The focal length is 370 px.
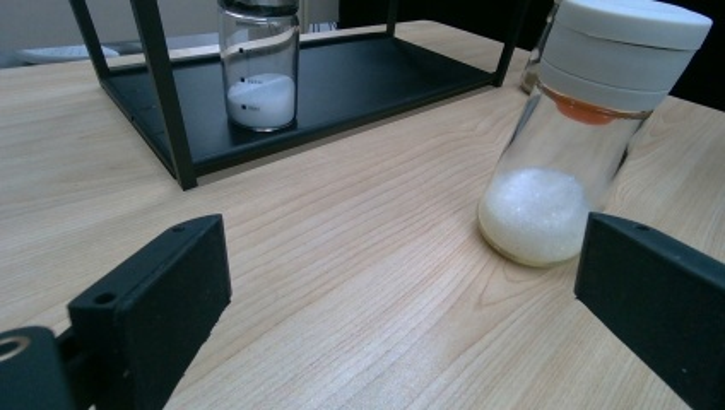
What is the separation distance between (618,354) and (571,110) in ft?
0.41

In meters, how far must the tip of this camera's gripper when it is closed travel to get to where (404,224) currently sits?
0.14

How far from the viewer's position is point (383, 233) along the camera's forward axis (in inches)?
9.56

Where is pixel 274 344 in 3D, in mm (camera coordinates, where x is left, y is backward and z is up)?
(40, -170, -64)

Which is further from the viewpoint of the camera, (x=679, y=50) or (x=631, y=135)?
(x=631, y=135)

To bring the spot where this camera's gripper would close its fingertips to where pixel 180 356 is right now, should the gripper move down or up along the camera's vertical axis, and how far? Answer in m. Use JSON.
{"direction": "down", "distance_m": 0.021}

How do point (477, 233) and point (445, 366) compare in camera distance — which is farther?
point (477, 233)

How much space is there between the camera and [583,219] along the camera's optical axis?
8.48 inches

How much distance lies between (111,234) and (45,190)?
70 millimetres

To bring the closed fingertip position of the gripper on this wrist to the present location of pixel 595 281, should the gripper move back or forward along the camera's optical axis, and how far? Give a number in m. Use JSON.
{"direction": "back", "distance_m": 0.022}

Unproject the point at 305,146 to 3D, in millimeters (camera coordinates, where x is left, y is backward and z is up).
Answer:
(50, -323, 52)

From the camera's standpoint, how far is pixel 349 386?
158 millimetres

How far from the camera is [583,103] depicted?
0.18 m

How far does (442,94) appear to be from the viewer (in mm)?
434

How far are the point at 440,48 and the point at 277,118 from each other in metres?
0.43

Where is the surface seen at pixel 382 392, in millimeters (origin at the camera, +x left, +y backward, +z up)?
(-8, -158, -79)

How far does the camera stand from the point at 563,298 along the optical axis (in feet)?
0.70

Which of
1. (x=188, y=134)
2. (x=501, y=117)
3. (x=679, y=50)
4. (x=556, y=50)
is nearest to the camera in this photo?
(x=679, y=50)

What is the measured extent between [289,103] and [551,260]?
234 millimetres

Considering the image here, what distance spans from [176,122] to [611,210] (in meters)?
0.32

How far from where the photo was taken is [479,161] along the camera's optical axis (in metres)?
0.34

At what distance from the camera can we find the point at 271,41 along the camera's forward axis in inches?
10.89

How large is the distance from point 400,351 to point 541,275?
10.9cm

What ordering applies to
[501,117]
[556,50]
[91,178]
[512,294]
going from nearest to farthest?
1. [556,50]
2. [512,294]
3. [91,178]
4. [501,117]

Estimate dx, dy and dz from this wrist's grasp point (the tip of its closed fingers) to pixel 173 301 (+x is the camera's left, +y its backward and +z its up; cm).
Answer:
(4.4, 4.6, -1.0)

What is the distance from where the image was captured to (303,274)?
20.6 cm

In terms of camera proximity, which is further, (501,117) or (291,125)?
(501,117)
